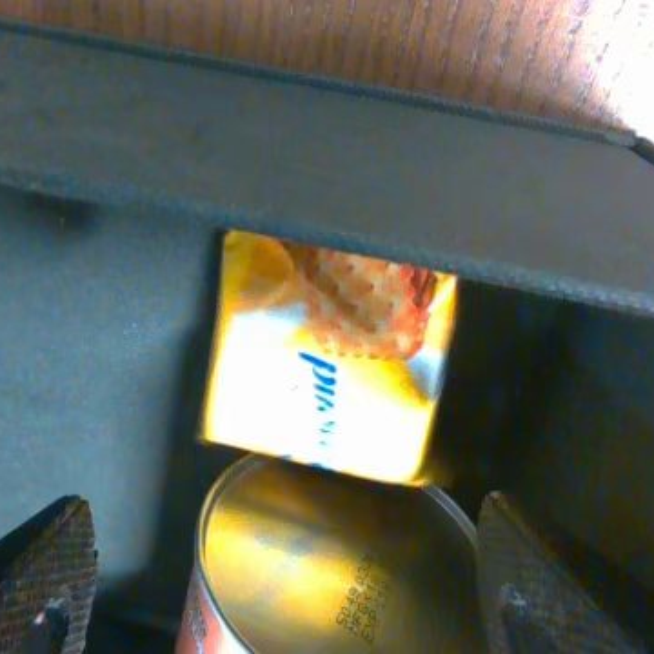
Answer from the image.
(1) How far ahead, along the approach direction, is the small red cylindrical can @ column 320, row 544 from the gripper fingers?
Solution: 22 mm
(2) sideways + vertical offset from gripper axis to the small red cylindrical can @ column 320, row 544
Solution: right: 9 mm; down: 23 mm
